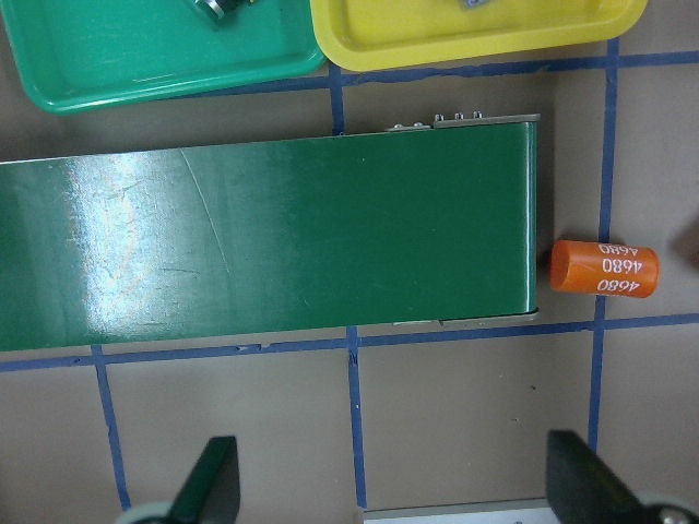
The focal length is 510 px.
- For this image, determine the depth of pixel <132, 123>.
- 436 millimetres.
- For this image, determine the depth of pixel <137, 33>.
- 415 millimetres.
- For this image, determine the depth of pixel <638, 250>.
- 436 millimetres.
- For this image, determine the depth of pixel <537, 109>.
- 436 millimetres.
